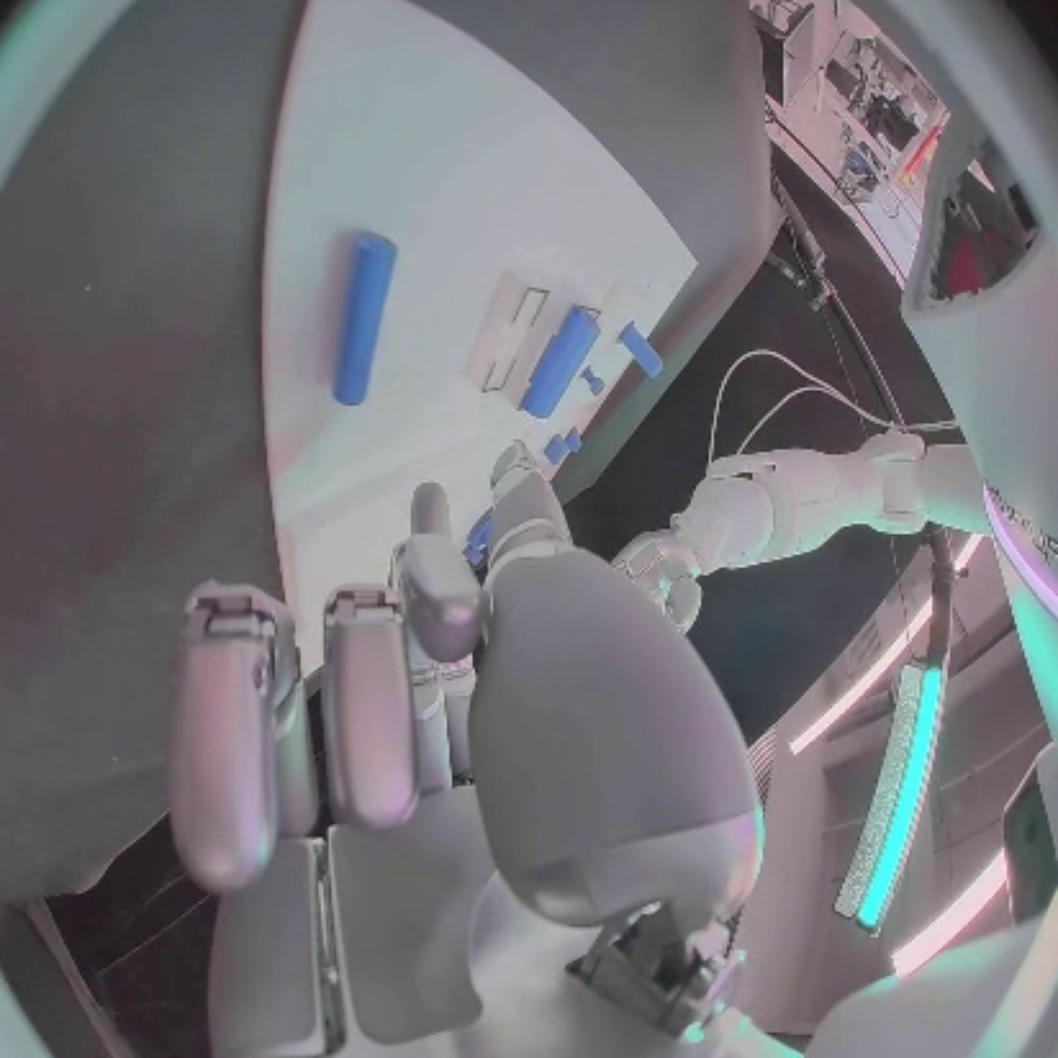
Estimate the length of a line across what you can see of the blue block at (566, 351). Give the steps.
Real size ≈ 6.3 cm
Edge pixels: (530, 411), (591, 310)
Size in pixels = √((591 - 530)² + (411 - 310)²) = 118 px
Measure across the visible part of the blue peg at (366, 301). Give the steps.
Real size ≈ 4.9 cm
Edge pixels: (351, 405), (376, 235)
Size in pixels = √((376 - 351)² + (405 - 235)²) = 172 px
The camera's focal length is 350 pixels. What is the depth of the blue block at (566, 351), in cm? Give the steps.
Depth = focal length × real size / size in pixels = 350 × 6.3 / 118 = 18.7 cm
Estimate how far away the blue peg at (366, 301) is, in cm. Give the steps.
Depth = focal length × real size / size in pixels = 350 × 4.9 / 172 = 10.0 cm
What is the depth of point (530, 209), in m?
0.117
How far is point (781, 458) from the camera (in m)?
0.342
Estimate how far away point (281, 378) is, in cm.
10.0
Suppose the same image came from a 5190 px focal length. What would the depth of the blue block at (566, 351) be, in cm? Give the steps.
Depth = focal length × real size / size in pixels = 5190 × 6.3 / 118 = 277.1 cm
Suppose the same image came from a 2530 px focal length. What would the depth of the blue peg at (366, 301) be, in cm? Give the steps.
Depth = focal length × real size / size in pixels = 2530 × 4.9 / 172 = 72.1 cm
